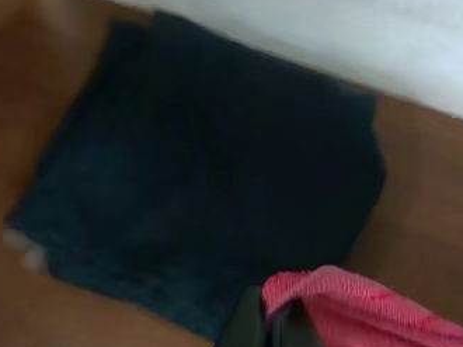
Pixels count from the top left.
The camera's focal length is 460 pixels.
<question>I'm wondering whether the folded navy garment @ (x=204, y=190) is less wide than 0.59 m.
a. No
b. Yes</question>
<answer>b</answer>
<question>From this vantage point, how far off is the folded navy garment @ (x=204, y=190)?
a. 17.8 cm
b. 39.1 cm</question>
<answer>b</answer>
